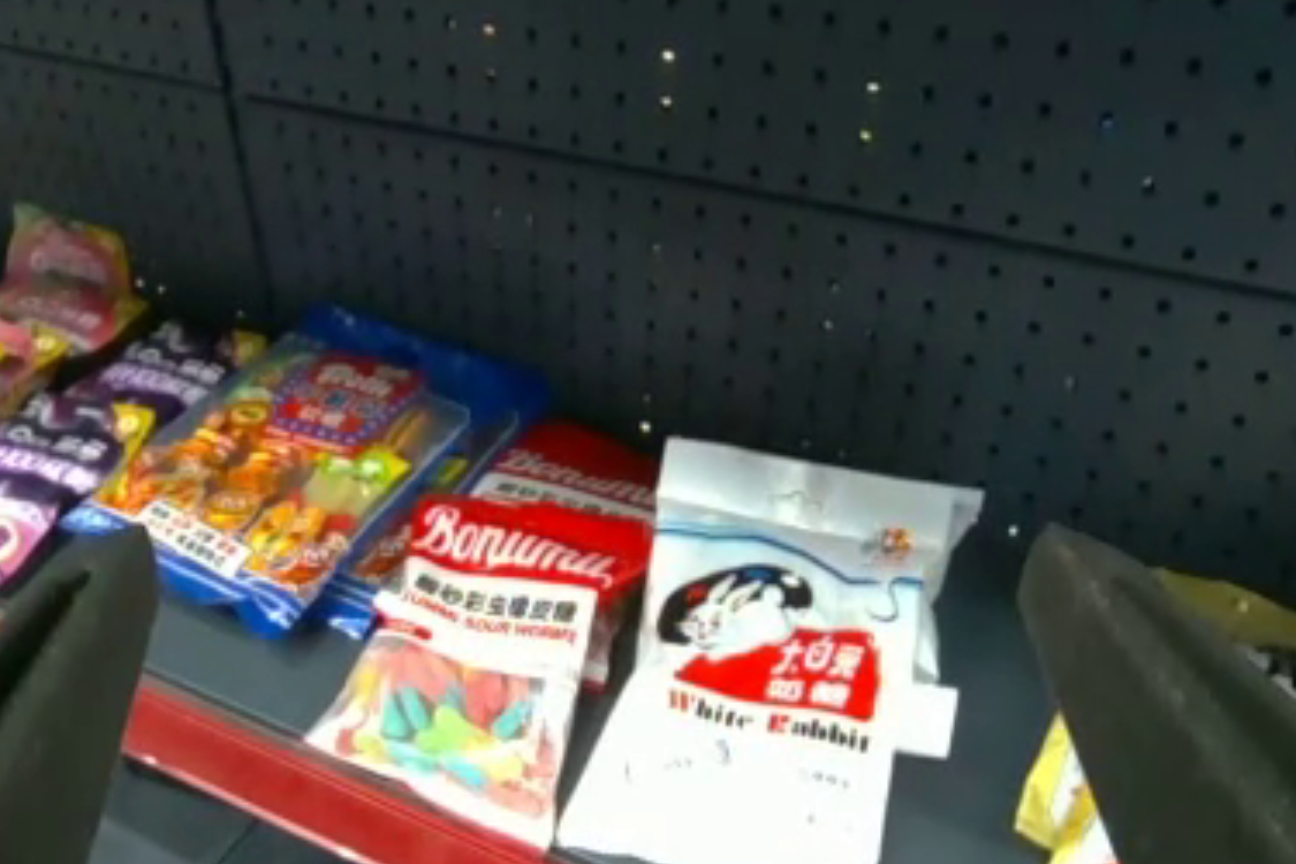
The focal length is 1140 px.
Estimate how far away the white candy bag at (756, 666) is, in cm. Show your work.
True size ≈ 13.9 cm
Endpoints: (641, 647), (951, 700)
Apparent size = √((951 − 641)² + (700 − 647)²) = 314 px
Distance = focal length × true size / apparent size = 1140 × 13.9 / 314 = 50.5 cm
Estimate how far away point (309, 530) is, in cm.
59.6
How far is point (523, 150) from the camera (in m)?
0.61
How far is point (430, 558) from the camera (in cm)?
57.0
